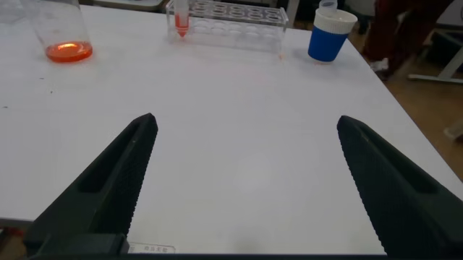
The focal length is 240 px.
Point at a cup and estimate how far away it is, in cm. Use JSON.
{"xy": [53, 15], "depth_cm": 36.3}
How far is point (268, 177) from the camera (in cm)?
27.6
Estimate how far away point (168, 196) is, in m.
0.25
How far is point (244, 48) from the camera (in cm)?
51.7
